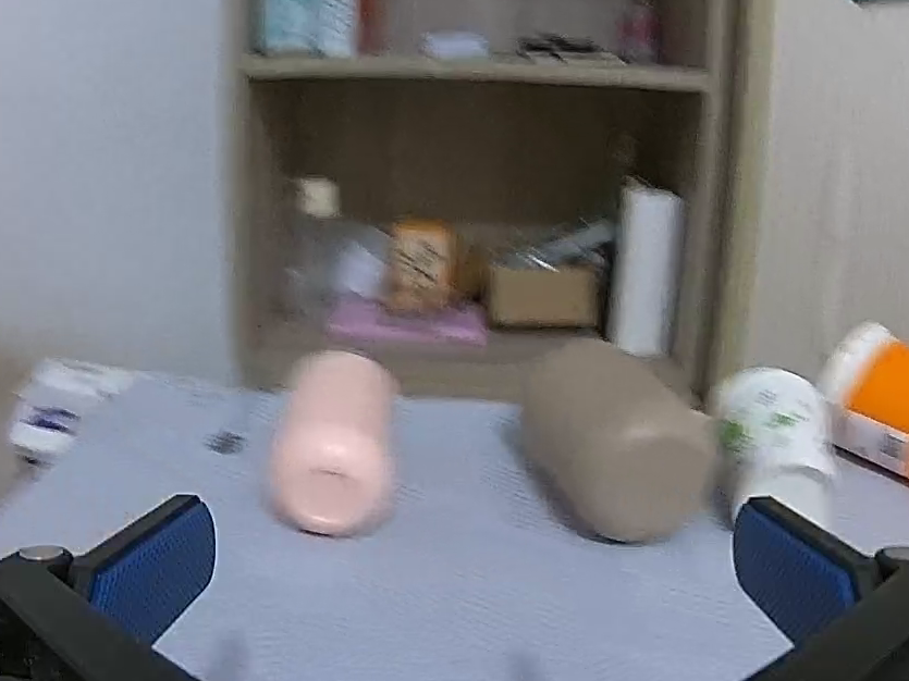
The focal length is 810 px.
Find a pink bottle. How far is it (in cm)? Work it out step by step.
Pixel: (331, 469)
Endpoints: (275, 442), (390, 445)
Size in pixels = √((390 − 275)² + (445 − 442)²) = 115 px
Actual size ≈ 5.5 cm
Distance = focal length × actual size ÷ size in pixels = 810 × 5.5 ÷ 115 = 38.7 cm
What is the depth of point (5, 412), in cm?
126.3
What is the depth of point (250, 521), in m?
0.393
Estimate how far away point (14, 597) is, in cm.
7.8
